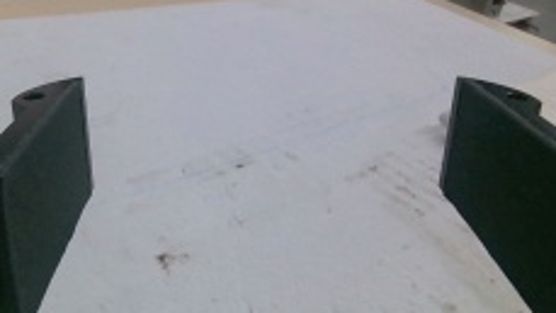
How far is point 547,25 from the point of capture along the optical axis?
3362 mm

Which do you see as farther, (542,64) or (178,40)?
(542,64)

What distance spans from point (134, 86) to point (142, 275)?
14.9 cm

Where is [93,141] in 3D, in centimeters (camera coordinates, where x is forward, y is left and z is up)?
(25.7, 9.3, 0.7)

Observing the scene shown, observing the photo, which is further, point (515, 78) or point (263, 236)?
point (515, 78)

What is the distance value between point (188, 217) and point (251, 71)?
16.2 cm

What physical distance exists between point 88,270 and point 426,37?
412 millimetres

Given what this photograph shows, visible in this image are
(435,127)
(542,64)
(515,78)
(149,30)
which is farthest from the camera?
(542,64)

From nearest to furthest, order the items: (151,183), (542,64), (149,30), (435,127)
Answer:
1. (151,183)
2. (435,127)
3. (149,30)
4. (542,64)

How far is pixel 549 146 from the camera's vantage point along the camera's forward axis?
8.2 cm

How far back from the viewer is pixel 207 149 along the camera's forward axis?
0.276 metres

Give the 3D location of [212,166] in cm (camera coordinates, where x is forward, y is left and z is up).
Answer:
(26.3, 3.3, -0.5)

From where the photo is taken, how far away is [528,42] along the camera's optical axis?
1.883 feet

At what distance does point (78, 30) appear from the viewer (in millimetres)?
361

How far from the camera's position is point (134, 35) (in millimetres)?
374

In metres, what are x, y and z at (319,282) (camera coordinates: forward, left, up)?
(0.217, -0.015, -0.049)

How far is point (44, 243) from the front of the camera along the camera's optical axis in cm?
8.0

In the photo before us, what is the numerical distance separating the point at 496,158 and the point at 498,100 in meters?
0.010

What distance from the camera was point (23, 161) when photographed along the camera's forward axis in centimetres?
7.2

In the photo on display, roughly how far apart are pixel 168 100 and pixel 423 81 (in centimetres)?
20.8

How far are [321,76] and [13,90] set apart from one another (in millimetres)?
209

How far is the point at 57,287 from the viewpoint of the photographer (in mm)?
184

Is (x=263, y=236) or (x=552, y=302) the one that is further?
(x=263, y=236)
